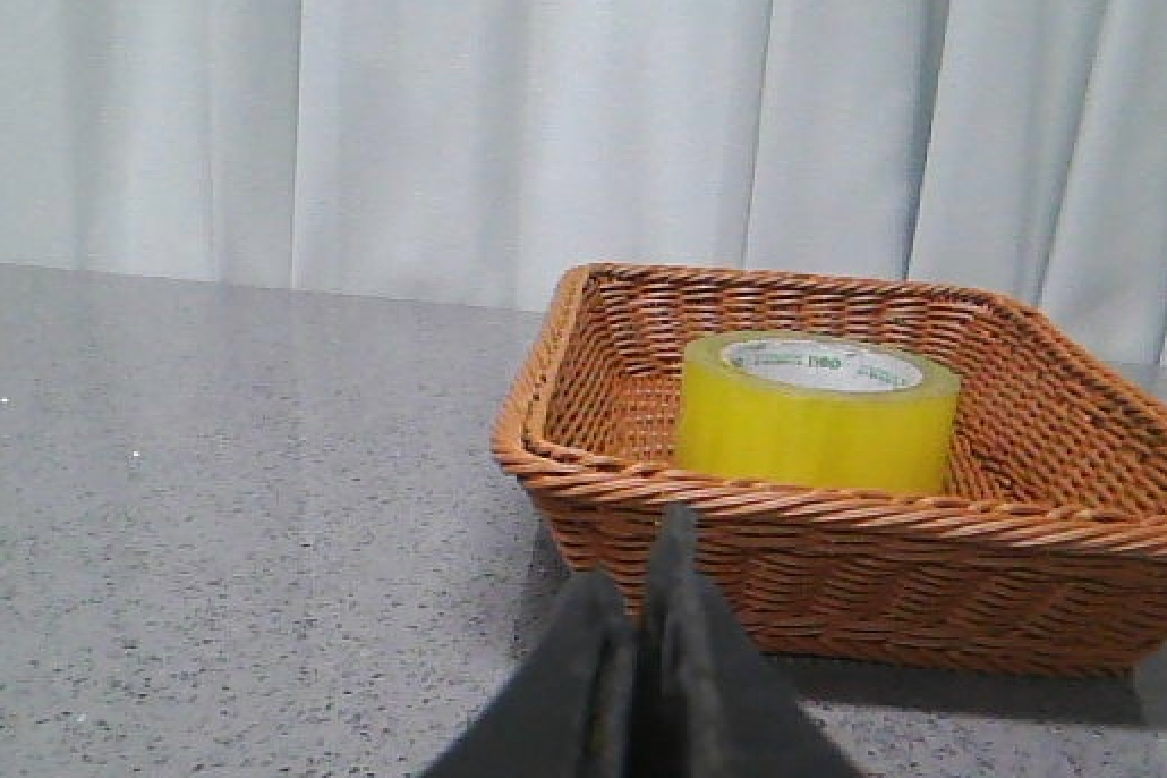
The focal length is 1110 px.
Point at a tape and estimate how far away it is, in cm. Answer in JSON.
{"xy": [778, 404], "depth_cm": 40.2}
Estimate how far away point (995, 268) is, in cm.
78.0
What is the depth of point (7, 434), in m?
0.480
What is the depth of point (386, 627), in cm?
34.6
